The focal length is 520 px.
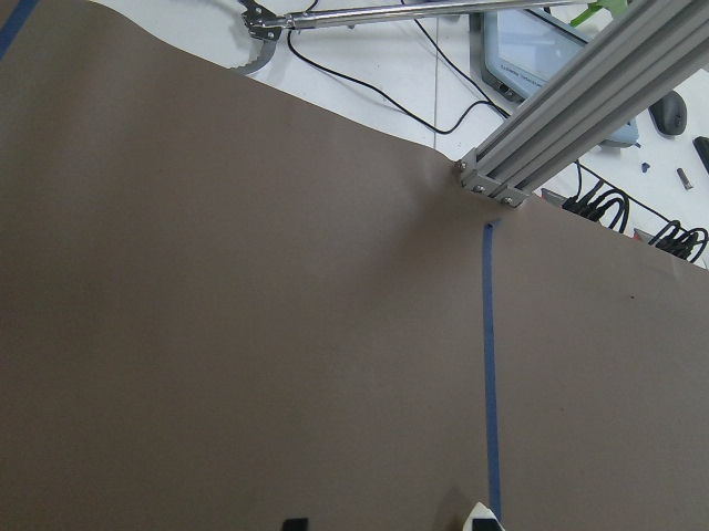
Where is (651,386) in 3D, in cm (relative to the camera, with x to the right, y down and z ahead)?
(28.1, 11.2, 48.7)

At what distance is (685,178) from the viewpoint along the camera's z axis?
905 millimetres

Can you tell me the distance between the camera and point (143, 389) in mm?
295

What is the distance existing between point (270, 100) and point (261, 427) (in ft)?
0.859

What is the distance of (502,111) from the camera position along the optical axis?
74.8 centimetres

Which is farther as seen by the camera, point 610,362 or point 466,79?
point 466,79

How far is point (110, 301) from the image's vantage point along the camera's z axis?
30.7 centimetres

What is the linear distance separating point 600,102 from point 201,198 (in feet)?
0.971

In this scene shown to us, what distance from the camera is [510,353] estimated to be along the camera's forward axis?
0.426m

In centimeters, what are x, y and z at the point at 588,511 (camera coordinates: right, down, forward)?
(18.0, 18.7, 39.5)

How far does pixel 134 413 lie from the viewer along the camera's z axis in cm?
28.7

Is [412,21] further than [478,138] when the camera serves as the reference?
Yes

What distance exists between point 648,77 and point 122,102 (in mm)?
367

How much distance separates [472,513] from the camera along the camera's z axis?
0.351 meters

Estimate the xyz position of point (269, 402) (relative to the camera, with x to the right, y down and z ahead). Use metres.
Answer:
(-0.053, 0.084, 0.323)

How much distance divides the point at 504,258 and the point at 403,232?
0.347 ft

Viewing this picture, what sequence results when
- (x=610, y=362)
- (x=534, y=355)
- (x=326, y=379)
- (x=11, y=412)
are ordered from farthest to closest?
1. (x=610, y=362)
2. (x=534, y=355)
3. (x=326, y=379)
4. (x=11, y=412)

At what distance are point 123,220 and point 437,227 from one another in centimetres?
25.0

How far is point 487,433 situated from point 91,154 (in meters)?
0.340

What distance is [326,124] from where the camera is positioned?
442 millimetres

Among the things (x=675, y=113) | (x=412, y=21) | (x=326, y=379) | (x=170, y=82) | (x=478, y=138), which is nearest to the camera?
(x=326, y=379)

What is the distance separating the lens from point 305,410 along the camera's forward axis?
330mm

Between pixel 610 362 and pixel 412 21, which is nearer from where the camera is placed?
pixel 610 362
